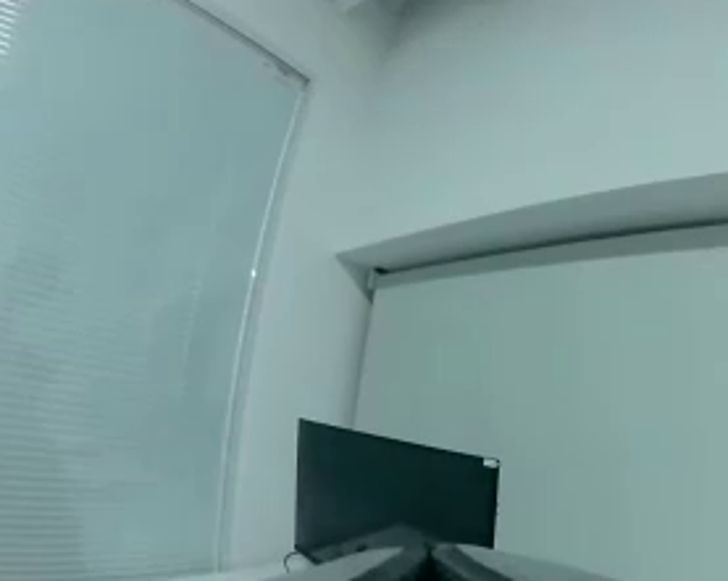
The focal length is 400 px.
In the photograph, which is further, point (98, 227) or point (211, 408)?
point (211, 408)

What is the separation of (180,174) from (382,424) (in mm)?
1019

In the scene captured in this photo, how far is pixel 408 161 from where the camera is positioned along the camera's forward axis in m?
1.36

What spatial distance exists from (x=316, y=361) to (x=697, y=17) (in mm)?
1558

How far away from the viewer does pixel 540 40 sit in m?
1.10

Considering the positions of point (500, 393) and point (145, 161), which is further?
point (145, 161)

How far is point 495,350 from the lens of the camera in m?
1.04

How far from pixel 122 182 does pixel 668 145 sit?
1.38 metres

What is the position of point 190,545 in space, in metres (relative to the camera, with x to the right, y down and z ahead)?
(-0.541, 0.735, 1.010)

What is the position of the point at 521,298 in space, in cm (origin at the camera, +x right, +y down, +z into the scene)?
(43.0, 1.6, 103.2)

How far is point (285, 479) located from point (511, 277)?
38.35 inches

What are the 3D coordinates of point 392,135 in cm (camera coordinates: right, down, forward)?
(10.0, -59.2, 148.5)

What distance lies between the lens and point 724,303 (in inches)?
25.65

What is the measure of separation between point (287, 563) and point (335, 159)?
1.46 m

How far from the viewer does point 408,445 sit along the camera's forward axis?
0.72m

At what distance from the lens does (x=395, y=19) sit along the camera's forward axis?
1871 millimetres

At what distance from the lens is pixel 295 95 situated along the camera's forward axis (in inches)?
58.77

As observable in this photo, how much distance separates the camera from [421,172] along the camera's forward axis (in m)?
1.28

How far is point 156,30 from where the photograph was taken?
1141mm

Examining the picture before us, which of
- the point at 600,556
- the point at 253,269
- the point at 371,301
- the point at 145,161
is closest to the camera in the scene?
the point at 600,556

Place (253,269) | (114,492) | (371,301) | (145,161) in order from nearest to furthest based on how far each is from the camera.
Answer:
1. (114,492)
2. (145,161)
3. (253,269)
4. (371,301)

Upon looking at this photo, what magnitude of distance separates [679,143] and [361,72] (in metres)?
1.38

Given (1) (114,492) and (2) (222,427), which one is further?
(2) (222,427)
